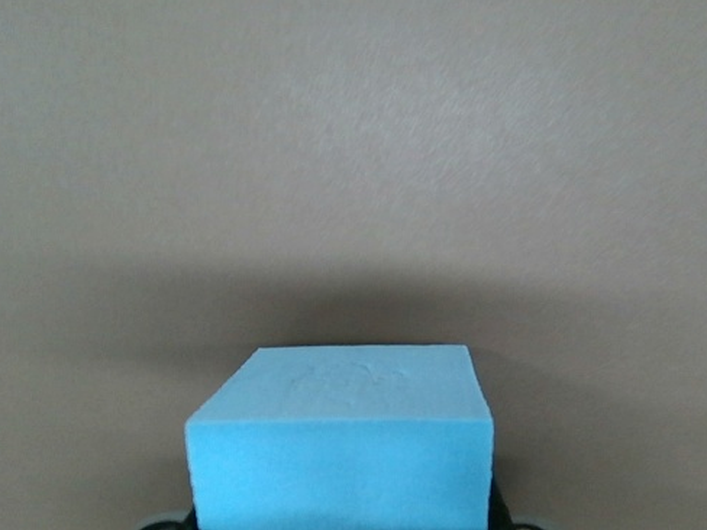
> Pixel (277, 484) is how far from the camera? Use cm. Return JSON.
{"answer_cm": 11.4}
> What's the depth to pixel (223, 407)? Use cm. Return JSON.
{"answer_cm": 11.9}
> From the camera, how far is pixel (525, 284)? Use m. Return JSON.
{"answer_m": 0.153}
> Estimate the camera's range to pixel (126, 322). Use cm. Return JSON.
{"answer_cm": 16.4}
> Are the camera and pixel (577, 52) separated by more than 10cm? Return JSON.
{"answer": true}
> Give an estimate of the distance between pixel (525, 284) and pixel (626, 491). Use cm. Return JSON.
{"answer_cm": 6.9}
